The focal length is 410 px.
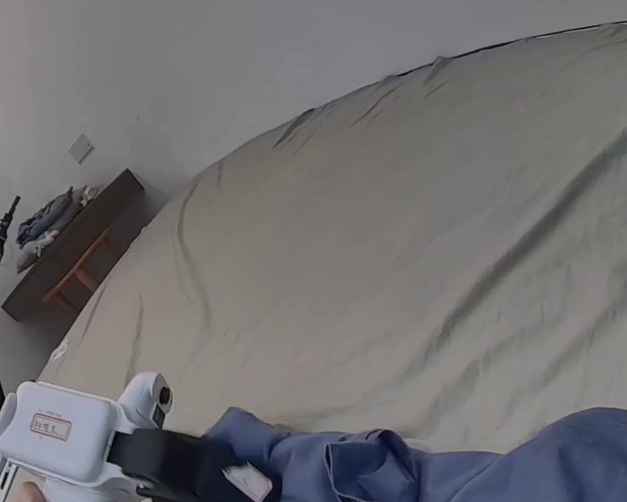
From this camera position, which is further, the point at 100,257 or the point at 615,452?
the point at 100,257

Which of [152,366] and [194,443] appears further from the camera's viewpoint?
[152,366]

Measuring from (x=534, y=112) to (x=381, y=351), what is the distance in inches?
19.46

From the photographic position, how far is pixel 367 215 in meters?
0.579

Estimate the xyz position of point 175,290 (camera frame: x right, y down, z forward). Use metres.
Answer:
(-0.272, 0.066, 0.792)

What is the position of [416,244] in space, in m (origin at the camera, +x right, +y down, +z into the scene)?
(0.114, -0.009, 0.454)

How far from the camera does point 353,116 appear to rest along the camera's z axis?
1110 millimetres

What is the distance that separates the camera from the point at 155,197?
201.4 cm

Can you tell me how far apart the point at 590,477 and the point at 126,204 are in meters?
2.067

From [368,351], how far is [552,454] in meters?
0.207

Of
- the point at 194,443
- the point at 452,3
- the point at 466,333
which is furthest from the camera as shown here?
the point at 452,3

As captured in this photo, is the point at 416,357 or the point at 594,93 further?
the point at 594,93

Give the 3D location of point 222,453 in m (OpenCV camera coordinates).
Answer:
(-0.070, 0.137, 0.264)

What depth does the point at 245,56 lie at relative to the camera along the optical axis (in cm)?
143.6

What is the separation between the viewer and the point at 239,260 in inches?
27.97

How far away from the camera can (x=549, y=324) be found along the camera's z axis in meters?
0.271

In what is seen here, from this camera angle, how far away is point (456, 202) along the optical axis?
480mm

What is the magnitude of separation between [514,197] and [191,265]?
0.650m

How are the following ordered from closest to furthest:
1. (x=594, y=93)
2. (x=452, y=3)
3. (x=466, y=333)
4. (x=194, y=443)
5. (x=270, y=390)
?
(x=194, y=443) → (x=466, y=333) → (x=270, y=390) → (x=594, y=93) → (x=452, y=3)

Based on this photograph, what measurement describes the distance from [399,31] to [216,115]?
2.530 feet

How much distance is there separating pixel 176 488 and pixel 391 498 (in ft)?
0.470

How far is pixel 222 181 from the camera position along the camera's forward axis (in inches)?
53.15

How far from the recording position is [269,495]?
0.244m
